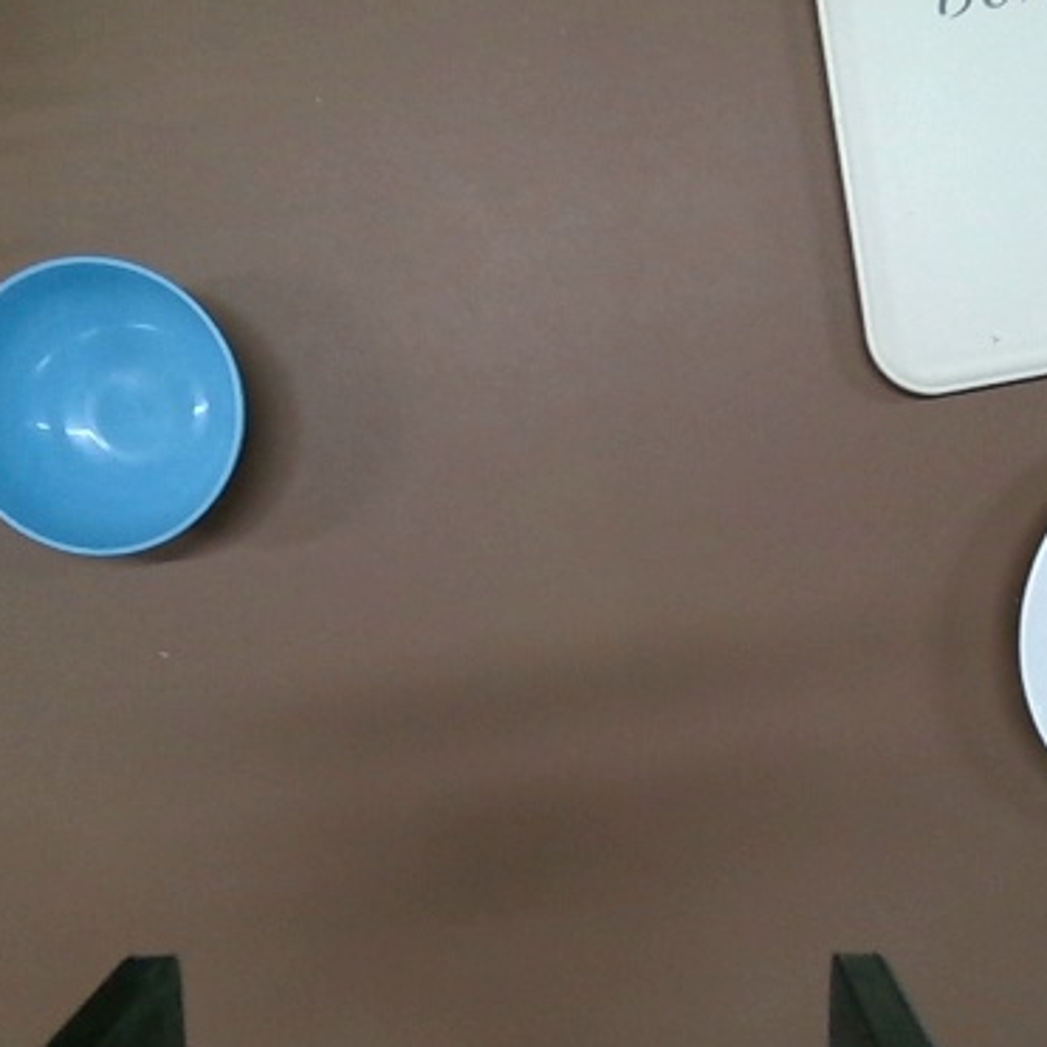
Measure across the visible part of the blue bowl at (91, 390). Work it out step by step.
Physical size ≈ 13.7 cm
Edge pixels: (94, 258), (94, 554)
Size in pixels = 554 - 258 = 296 px
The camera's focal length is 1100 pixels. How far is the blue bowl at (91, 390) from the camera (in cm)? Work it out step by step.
Distance = focal length · physical size / size in pixels = 1100 · 13.7 / 296 = 50.9 cm
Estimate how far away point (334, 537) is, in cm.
55.4
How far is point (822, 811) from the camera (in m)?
0.576
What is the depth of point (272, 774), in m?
0.567
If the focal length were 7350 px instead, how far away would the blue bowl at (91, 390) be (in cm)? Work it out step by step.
Distance = focal length · physical size / size in pixels = 7350 · 13.7 / 296 = 340.2 cm
